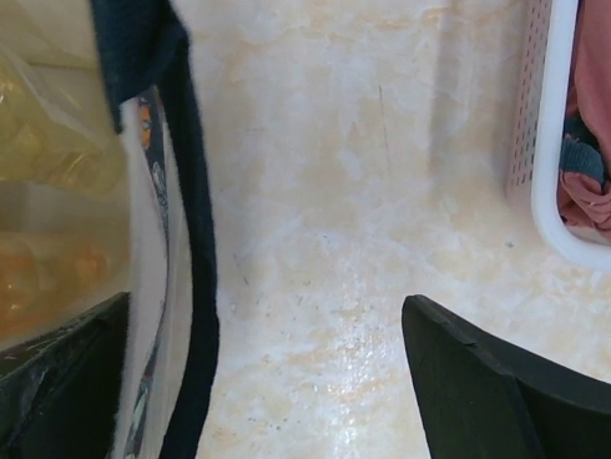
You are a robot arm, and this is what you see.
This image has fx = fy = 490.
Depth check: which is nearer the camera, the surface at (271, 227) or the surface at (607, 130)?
The surface at (607, 130) is the nearer one.
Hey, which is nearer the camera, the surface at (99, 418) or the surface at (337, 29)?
The surface at (99, 418) is closer to the camera.
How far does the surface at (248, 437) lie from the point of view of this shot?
Depth: 351 millimetres.
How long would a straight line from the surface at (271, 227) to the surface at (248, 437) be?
About 153 millimetres, straight-line.
